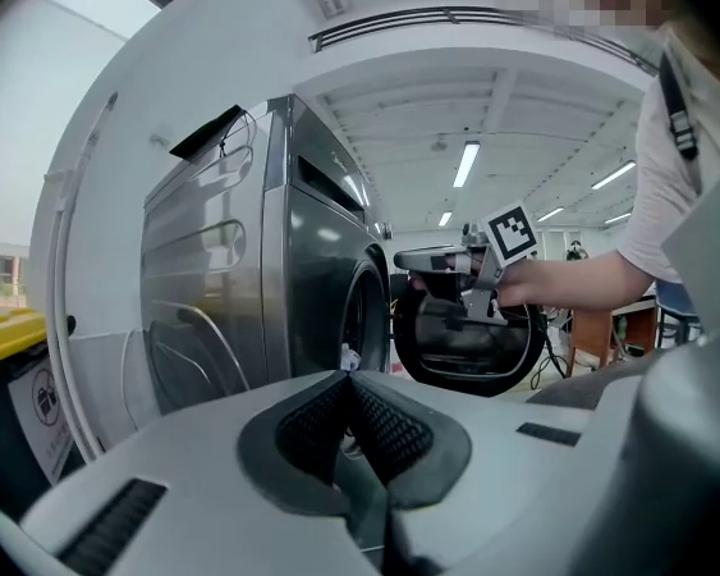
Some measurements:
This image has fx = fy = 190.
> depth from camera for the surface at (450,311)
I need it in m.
0.547
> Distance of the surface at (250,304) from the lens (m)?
0.172
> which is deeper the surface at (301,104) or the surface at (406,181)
surface at (406,181)
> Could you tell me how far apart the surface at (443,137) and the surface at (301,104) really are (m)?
3.036
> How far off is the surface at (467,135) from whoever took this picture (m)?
2.062
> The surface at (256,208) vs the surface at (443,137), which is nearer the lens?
surface at (256,208)
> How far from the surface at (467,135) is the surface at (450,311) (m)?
2.954
